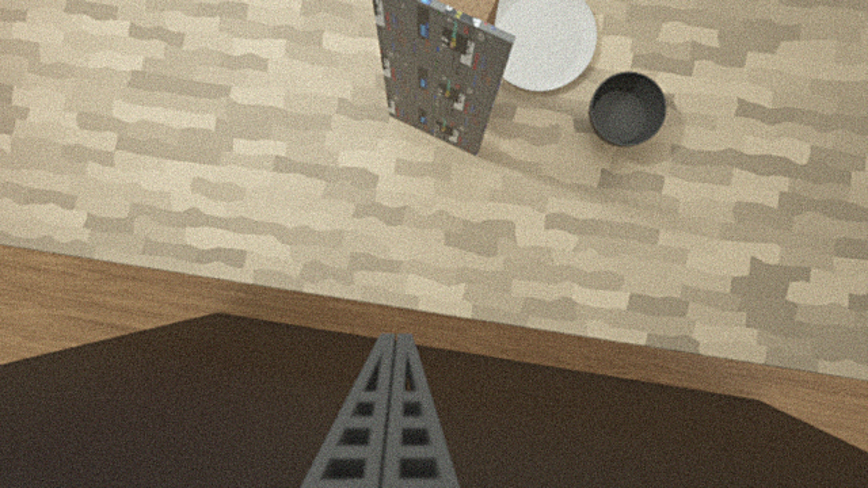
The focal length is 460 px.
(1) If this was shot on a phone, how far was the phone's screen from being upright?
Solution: 87 deg.
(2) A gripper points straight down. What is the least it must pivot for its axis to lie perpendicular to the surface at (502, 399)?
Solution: 90 deg.
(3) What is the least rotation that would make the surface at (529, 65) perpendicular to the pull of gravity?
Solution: 0 deg.
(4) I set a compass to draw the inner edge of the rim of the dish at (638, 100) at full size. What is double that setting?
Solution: 9cm.
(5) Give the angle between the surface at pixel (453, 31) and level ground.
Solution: 80 deg.
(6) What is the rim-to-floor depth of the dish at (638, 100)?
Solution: 3cm.
